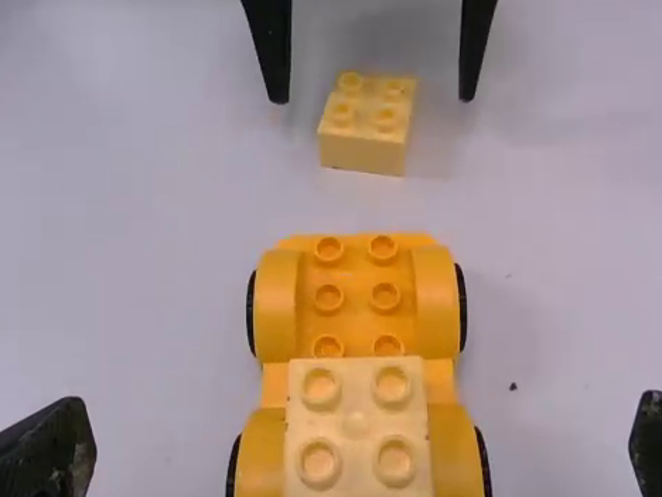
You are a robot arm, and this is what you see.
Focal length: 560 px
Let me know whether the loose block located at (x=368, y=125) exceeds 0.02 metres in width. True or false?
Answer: true
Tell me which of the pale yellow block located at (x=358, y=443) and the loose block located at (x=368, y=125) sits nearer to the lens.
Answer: the pale yellow block
